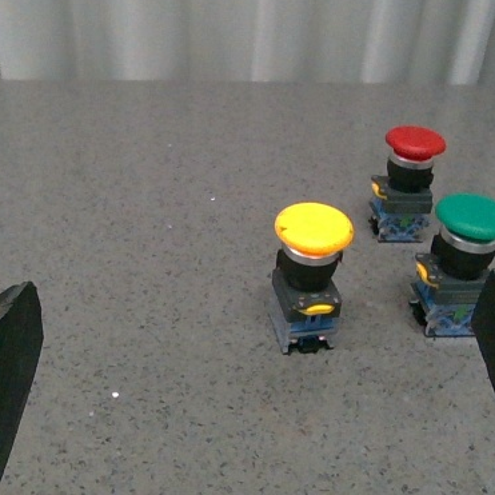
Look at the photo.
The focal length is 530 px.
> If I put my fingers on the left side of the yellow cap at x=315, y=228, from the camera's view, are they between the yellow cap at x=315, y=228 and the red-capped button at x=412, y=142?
no
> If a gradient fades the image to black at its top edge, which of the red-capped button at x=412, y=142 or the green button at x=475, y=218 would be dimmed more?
the red-capped button
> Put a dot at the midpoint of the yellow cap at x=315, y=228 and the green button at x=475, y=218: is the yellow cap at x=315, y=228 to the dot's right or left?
left
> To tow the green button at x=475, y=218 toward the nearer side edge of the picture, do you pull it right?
yes
